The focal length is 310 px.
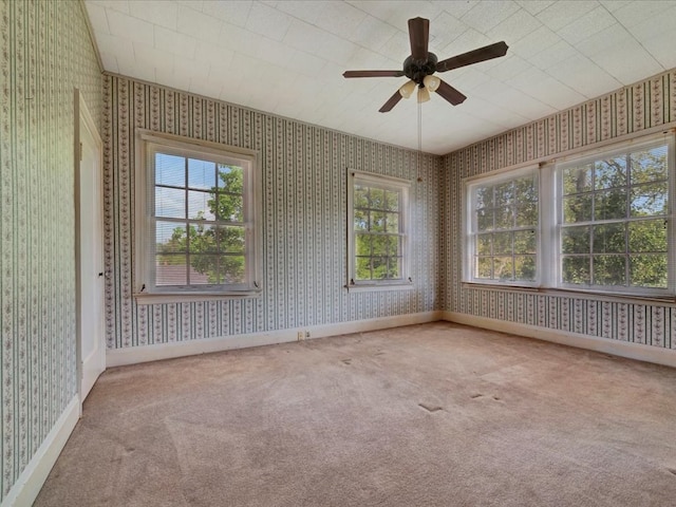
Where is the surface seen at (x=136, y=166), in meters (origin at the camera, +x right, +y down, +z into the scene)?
(-1.98, -0.86, 3.04)

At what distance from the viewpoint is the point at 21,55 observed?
135 centimetres

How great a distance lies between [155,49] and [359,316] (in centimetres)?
366

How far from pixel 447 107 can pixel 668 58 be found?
1845 mm

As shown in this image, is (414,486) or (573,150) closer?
(414,486)

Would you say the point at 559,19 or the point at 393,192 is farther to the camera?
the point at 393,192

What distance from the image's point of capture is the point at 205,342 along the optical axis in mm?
3344

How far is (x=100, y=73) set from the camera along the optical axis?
2850 mm

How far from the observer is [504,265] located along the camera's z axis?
4.41 metres

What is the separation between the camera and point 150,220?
3.11m

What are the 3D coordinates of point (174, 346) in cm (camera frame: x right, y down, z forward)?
(-168, 96, 318)

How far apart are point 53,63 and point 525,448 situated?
3278 mm

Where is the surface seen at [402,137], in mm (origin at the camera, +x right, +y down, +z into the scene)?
(931, -1657, 4438)

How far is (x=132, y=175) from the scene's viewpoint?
3.04 meters

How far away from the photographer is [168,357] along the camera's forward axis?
3.14m

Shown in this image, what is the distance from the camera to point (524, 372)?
9.12ft

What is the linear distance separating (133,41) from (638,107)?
186 inches

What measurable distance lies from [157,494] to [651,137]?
4.77 meters

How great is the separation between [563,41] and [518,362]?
2.83m

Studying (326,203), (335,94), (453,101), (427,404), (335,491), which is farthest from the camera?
(326,203)

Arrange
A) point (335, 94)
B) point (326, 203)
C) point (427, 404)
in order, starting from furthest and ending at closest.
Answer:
point (326, 203)
point (335, 94)
point (427, 404)

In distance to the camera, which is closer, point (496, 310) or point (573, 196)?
point (573, 196)

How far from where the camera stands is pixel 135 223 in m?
3.03
